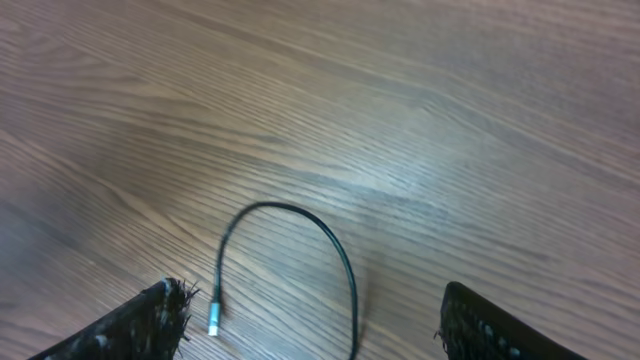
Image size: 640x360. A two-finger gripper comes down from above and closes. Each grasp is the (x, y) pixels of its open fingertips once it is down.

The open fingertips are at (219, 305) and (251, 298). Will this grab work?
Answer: No

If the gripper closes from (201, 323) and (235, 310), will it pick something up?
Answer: Yes

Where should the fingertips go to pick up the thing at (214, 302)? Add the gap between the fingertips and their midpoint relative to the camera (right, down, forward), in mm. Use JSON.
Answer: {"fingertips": [[202, 317], [232, 308]], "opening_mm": 33, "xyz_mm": [-97, 132, 316]}

